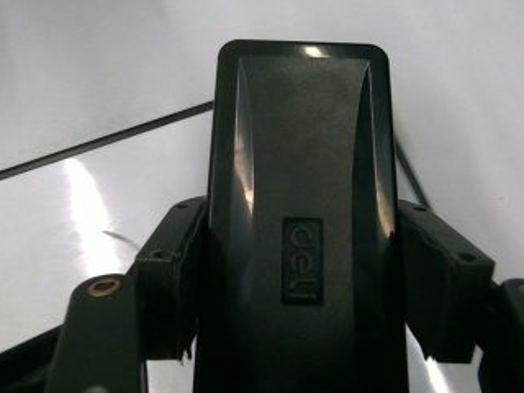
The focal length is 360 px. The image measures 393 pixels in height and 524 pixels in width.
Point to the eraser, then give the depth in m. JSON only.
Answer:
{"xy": [303, 204], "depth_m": 0.081}

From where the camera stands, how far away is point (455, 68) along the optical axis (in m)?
0.14

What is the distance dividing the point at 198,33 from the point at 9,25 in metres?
0.08

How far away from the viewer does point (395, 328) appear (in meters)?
0.07

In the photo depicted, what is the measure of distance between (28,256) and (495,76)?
18.2 centimetres

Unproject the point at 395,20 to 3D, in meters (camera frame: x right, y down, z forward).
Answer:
(0.054, -0.071, 0.144)

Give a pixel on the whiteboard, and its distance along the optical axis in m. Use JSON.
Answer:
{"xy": [36, 246], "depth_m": 0.116}

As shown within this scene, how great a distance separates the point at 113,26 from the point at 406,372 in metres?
0.15

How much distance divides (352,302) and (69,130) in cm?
11.5

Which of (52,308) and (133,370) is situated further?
(52,308)

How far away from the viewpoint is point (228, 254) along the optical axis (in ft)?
0.26

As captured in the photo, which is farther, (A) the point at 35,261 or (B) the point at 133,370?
(A) the point at 35,261

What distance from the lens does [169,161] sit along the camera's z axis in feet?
0.41

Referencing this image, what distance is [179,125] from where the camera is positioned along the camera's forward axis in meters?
0.13

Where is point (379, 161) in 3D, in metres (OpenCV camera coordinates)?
(0.027, -0.008, 0.083)

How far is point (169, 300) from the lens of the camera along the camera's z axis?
6.3cm

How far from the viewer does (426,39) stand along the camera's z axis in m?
0.14

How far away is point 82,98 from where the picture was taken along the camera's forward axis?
132 millimetres

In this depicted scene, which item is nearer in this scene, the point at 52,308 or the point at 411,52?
the point at 52,308
